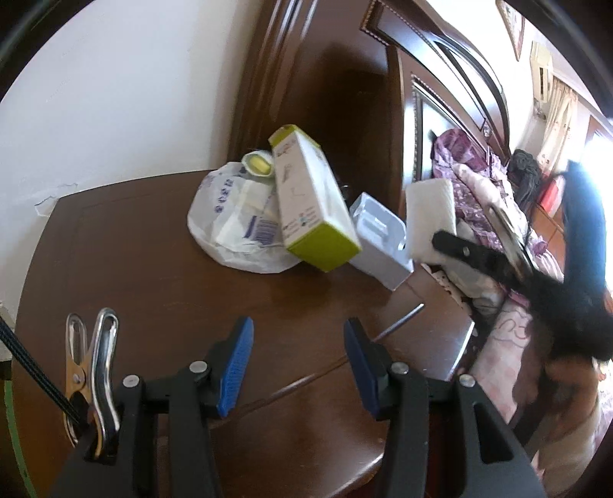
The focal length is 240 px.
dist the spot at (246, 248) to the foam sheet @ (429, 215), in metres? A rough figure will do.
Measured in 3D, the distance from the spot at (246, 248) to the foam sheet @ (429, 215) is 0.17 metres.
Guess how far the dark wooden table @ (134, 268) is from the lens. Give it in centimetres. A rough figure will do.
The dark wooden table @ (134, 268) lies at roughly 17 centimetres from the camera.
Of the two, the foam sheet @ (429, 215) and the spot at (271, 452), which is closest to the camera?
Of the foam sheet @ (429, 215) and the spot at (271, 452), the one in front from the camera's view is the spot at (271, 452).
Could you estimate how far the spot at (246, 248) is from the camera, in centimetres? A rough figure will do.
From where the picture was taken, the spot at (246, 248) is about 20 centimetres away.
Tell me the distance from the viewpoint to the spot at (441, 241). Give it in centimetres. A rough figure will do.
Relative to the camera, the spot at (441, 241) sits at a depth of 17 centimetres.
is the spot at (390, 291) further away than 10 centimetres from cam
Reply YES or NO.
YES.
